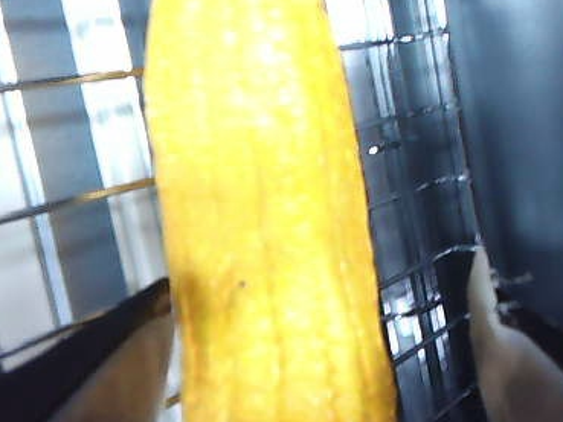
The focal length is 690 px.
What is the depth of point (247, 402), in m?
0.125
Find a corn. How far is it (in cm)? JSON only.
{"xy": [263, 229], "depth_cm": 12.7}
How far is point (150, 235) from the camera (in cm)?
19.3
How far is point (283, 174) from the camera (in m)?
0.128
